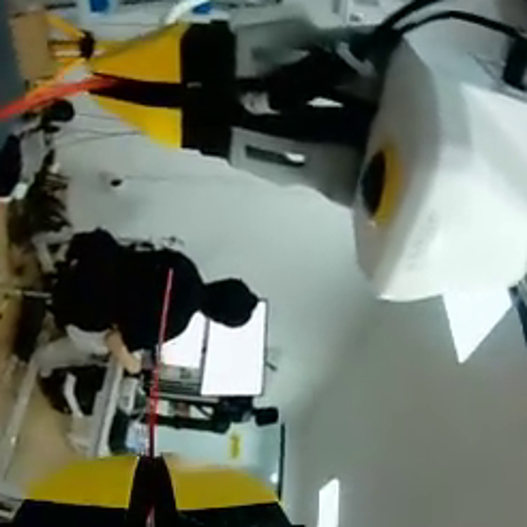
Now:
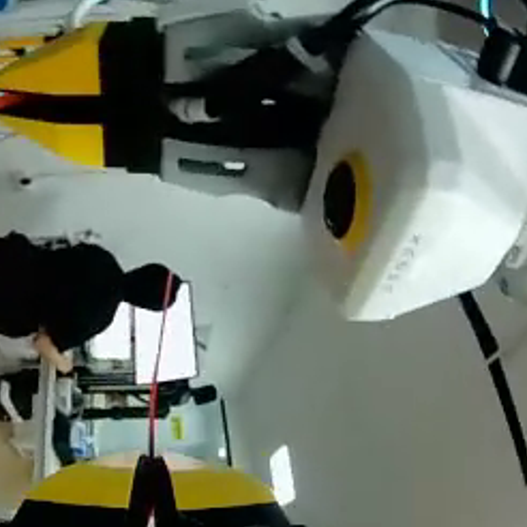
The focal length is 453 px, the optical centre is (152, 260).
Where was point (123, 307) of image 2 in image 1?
[198, 317]
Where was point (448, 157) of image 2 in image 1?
[460, 143]
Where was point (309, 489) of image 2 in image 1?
[358, 526]
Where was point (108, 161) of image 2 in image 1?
[184, 143]
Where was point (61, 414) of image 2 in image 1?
[121, 414]
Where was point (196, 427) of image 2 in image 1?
[252, 448]
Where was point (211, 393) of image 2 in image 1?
[272, 415]
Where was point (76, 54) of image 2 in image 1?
[160, 47]
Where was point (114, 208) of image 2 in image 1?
[201, 220]
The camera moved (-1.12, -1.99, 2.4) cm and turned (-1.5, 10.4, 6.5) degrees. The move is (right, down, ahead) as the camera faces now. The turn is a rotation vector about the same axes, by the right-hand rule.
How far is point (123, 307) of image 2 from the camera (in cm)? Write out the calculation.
Same point in image 1: (198, 317)
Lens distortion: small
Corrected for the turn = (198, 317) rotated by (1.5, -10.4, -6.5) degrees = (121, 304)
Shift in y = 304 - 307 = -3 px, too small to triangulate
Estimated depth ~ 261.7 cm
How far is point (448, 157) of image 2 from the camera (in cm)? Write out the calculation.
Same point in image 1: (460, 143)
Lens distortion: too large to triangulate
Estimated depth ~ 8.6 cm
